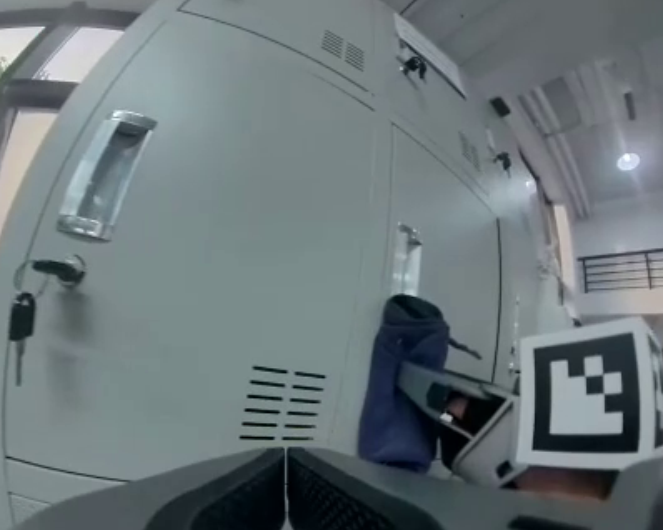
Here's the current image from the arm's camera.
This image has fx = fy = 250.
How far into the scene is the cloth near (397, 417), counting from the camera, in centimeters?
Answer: 19.9 cm
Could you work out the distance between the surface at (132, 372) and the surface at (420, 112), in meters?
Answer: 0.494 m
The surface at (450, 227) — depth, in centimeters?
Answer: 35.6 cm
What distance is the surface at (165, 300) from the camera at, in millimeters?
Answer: 142 mm
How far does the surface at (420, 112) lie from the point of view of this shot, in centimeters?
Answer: 39.0 cm
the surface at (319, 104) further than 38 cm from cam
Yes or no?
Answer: no
